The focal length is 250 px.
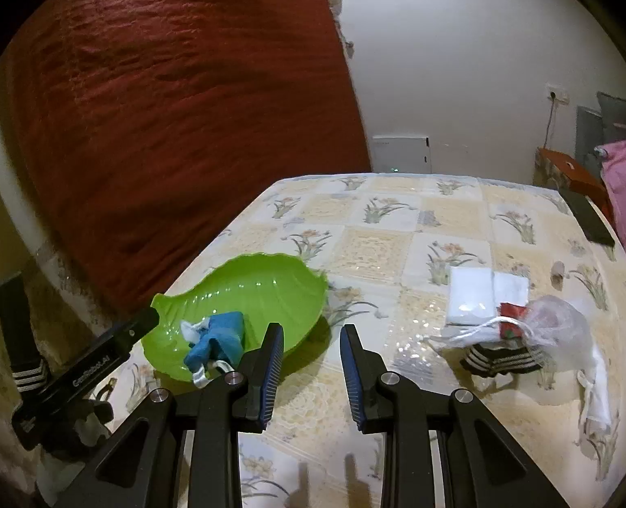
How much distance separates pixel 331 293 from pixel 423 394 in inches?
8.66

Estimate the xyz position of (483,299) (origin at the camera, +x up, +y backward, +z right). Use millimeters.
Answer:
(-41, -197, 163)

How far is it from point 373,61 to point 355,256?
162.0cm

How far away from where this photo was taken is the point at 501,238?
270 millimetres

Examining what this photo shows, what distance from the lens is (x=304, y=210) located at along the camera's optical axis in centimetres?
45.2

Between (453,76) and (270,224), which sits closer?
(270,224)

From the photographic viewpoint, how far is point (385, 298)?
0.849 feet

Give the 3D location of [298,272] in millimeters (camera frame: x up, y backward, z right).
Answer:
(-21, -277, -16)

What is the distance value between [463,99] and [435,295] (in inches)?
61.59

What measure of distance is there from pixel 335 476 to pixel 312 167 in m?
1.114

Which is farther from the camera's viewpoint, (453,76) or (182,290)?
(453,76)

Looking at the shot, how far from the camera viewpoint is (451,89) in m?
1.129

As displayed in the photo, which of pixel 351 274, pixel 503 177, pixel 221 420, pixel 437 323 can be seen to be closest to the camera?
pixel 221 420

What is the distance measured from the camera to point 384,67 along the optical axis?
1.249 m

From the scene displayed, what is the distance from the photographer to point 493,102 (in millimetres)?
1017

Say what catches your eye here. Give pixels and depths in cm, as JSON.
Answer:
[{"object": "table", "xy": [390, 242], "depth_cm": 32.4}]

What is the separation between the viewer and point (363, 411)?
6.4 cm

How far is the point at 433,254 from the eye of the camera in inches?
11.22
